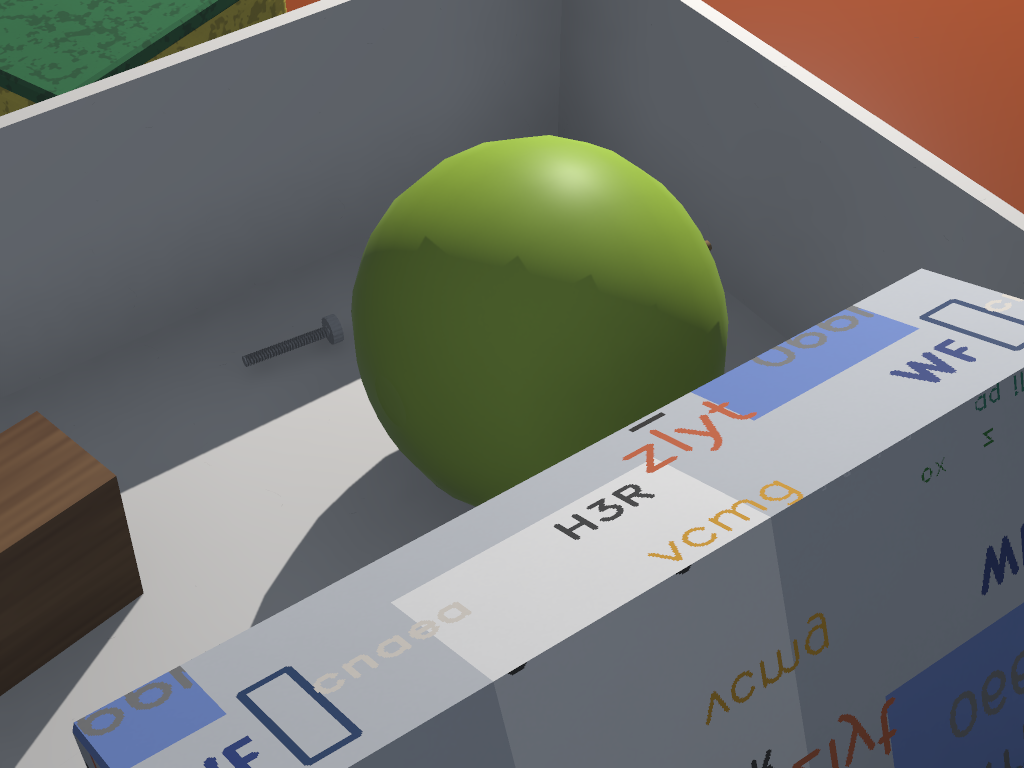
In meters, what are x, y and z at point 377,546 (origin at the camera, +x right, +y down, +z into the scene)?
(-0.030, 0.036, 0.372)

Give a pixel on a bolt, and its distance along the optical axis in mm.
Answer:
[325,331], 416 mm

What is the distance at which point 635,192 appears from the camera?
1.108 feet

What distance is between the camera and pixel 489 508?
10.78 inches

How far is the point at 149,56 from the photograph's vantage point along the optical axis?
45.3 cm

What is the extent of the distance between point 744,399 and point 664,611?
0.054 metres

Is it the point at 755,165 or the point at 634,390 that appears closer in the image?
the point at 634,390

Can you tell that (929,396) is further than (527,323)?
No

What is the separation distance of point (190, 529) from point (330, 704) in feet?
0.482

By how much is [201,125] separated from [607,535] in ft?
0.591

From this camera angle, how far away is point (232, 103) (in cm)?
39.5

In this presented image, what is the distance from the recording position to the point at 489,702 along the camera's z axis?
0.234m

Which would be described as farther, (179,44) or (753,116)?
(179,44)

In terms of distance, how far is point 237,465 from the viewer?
389 mm

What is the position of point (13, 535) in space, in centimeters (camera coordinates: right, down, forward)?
(-9.6, 2.9, 32.5)

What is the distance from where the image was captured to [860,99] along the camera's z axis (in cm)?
50.1

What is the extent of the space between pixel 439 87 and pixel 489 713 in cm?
23.3

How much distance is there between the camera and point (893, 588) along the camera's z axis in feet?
0.907
